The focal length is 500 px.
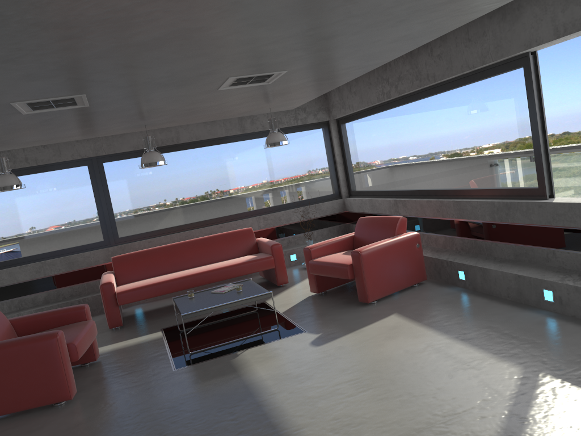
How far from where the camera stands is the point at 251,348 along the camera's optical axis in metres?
5.17

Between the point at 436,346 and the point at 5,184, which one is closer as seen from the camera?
the point at 436,346

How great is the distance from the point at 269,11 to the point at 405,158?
16.8 ft

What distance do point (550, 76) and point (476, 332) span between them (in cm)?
1746

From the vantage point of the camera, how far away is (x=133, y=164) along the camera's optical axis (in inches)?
333

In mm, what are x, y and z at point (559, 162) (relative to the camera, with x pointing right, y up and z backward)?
(4138, 850, -7733)

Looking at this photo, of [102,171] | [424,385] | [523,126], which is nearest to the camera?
[424,385]

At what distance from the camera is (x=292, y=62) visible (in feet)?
14.4

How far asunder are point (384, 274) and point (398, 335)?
4.10 feet

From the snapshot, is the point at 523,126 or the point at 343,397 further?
the point at 523,126

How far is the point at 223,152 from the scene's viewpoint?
8.93 meters

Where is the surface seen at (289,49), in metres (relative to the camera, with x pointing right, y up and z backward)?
(-0.01, 1.29, -3.86)

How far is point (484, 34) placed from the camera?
535 cm

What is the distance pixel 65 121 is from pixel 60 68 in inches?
90.7

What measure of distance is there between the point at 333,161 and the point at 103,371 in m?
5.77

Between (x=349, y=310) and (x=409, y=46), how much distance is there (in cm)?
295

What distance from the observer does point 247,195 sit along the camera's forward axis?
29.8 feet

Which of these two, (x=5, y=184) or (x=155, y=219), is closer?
(x=5, y=184)

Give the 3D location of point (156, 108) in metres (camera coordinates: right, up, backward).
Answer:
(-1.48, 1.21, -5.56)

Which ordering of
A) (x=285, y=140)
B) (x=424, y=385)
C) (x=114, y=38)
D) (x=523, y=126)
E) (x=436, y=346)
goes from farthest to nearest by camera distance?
(x=285, y=140) > (x=523, y=126) > (x=436, y=346) > (x=424, y=385) > (x=114, y=38)

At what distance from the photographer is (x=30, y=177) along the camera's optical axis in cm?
796

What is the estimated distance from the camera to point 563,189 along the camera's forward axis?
25.5ft

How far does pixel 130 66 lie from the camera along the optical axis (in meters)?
3.50
